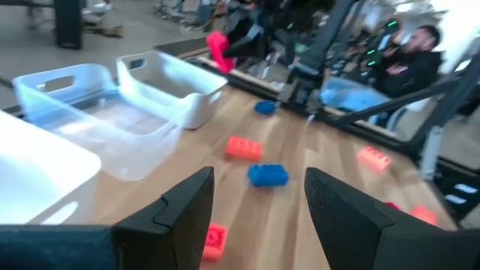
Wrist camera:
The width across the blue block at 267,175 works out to 3.6 cm.
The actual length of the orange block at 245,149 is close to 6.7 cm.
